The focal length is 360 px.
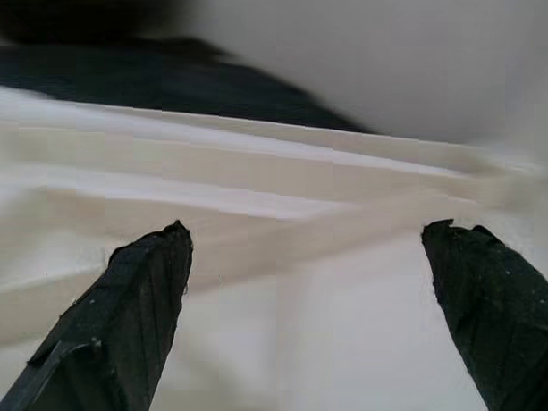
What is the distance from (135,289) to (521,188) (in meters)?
0.307

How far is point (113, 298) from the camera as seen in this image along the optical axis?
2.60 inches

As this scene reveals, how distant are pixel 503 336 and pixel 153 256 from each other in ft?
0.234

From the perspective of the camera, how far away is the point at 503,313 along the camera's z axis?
0.220ft

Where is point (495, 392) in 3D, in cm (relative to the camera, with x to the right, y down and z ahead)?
(4.4, 3.7, 7.1)

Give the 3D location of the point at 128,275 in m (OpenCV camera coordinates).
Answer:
(-0.029, 0.014, 0.072)

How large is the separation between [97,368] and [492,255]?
0.080 m

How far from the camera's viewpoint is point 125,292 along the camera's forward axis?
0.221 ft

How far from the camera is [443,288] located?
9.1cm

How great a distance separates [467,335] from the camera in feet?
0.259

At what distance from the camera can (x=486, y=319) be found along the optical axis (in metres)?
0.072

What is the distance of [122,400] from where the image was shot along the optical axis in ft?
0.219

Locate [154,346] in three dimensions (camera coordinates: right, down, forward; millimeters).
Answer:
(-26, 30, 78)

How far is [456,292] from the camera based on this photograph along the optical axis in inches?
3.31

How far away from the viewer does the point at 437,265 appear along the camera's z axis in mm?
94
